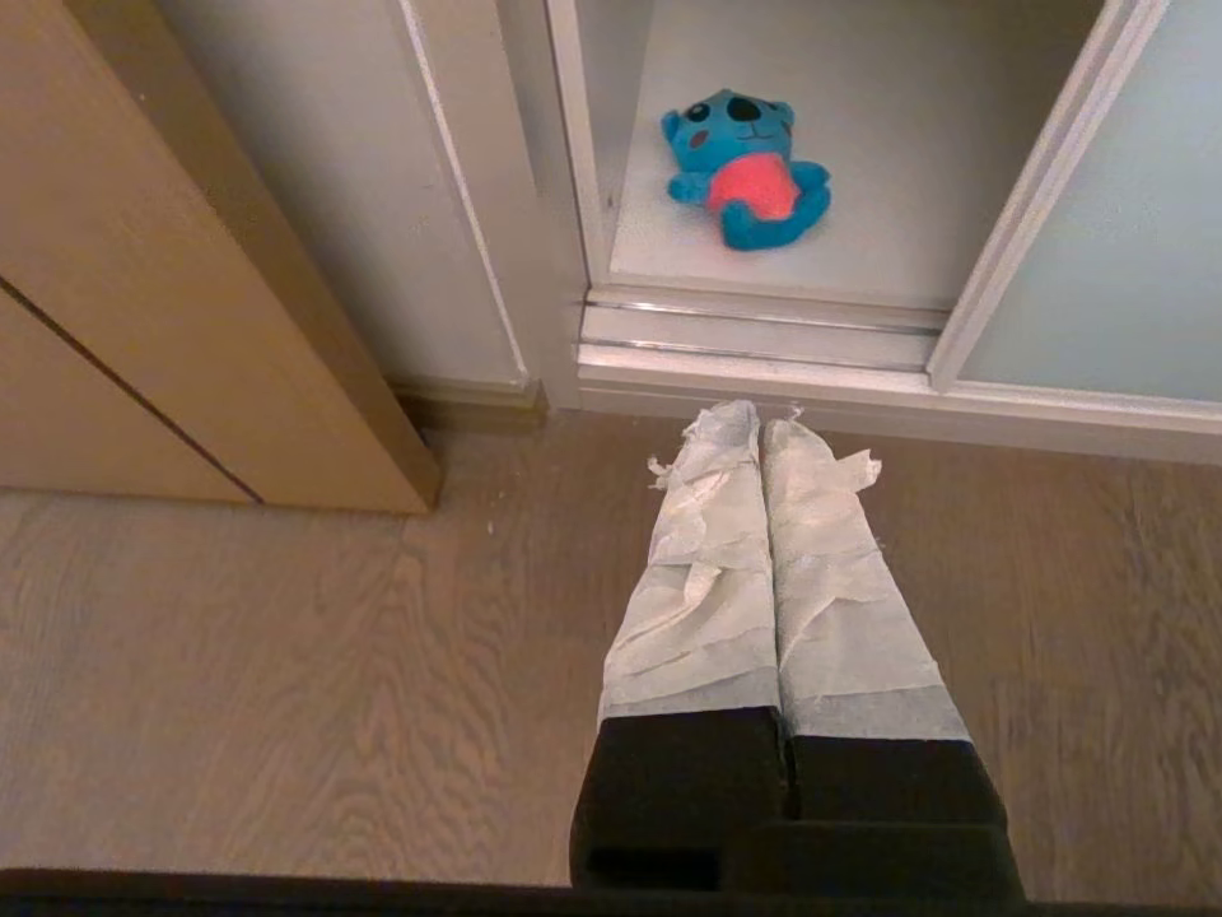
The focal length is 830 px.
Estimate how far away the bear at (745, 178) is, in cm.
81.5
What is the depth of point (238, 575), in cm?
75.9
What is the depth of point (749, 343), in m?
0.780
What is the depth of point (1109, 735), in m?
0.699
